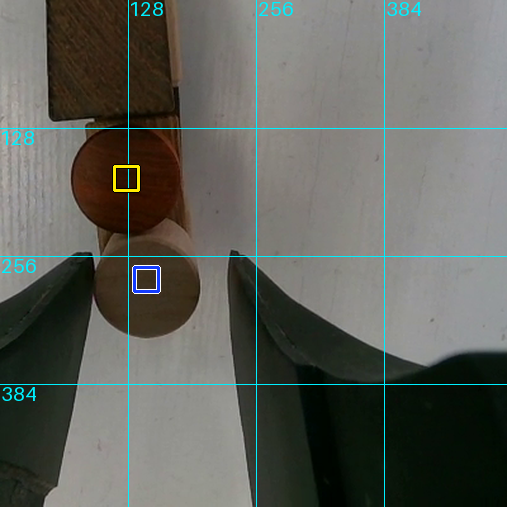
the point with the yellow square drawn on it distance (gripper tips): 3.2 cm
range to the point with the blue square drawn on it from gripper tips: 1.3 cm
